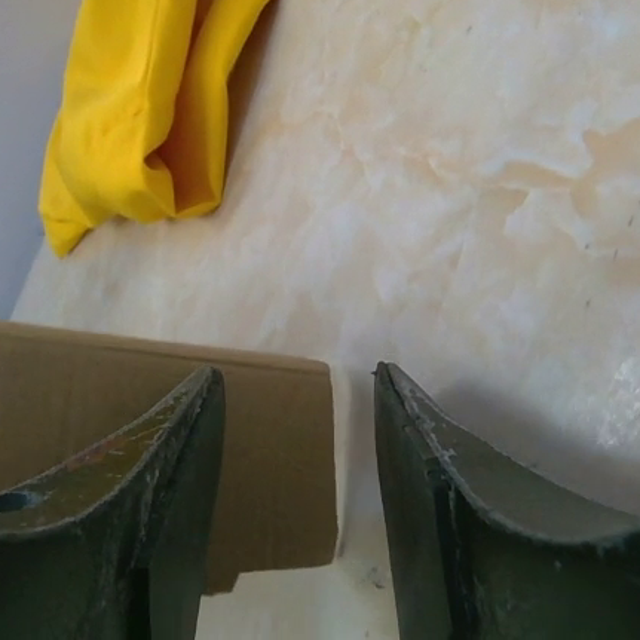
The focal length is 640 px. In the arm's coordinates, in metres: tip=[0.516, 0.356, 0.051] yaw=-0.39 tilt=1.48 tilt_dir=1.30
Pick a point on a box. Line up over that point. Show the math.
Box: pixel (34, 388)
Going straight down, the gripper lands at: (387, 404)
Error right in the image ≈ -0.020 m
Error up in the image ≈ -0.010 m, ignoring height (the point only appears above the landing spot because of the viewpoint)
Image right, in the arm's axes = (cos(yaw), sin(yaw)) = (cos(-0.39), sin(-0.39)) = (0.925, -0.380)
Image up, in the arm's axes = (-sin(yaw), cos(yaw)) = (0.380, 0.925)
Move = error right × image right + error up × image up = -0.020 × (0.925, -0.380) + (-0.010) × (0.380, 0.925) = (-0.022, -0.002) m
Goal = tip + move = (0.516, 0.356) + (-0.022, -0.002) = (0.494, 0.354) m
Distance to move = √((-0.022)² + (-0.002)²) = 0.022 m
Lined up before moving (within 0.02 m)? 0.022 ≥ 0.02, so no
